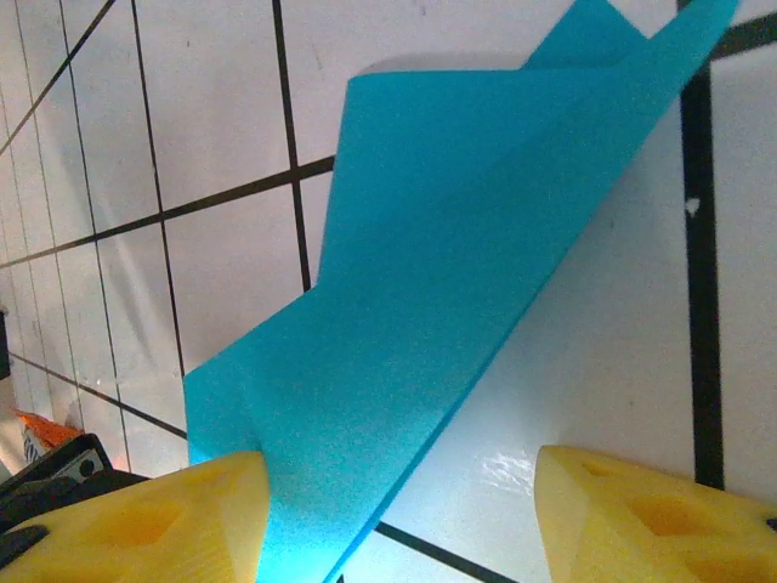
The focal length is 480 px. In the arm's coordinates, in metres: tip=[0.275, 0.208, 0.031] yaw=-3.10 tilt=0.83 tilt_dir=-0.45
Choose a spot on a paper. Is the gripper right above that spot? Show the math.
Paper: pixel (461, 267)
Spot straight below the gripper: (409, 468)
Error right in the picture ~ 0.008 m
Error up in the picture ~ 0.040 m
Picture right, in the arm's axes = (cos(yaw), sin(yaw)) = (cos(-3.10), sin(-3.10)) = (-0.999, -0.042)
Picture up, in the arm's axes = (-sin(yaw), cos(yaw)) = (0.042, -0.999)
Move = error right * picture right + error up * picture up = 0.008 * (-0.999, -0.042) + 0.040 * (0.042, -0.999) = (-0.006, -0.040) m
Target = tip + move = (0.275, 0.208) + (-0.006, -0.040) = (0.269, 0.168) m
Length of the move = sqrt((-0.006)**2 + (-0.040)**2) = 0.040 m
Lined up (within 0.02 m)? 0.040 >= 0.02, so no
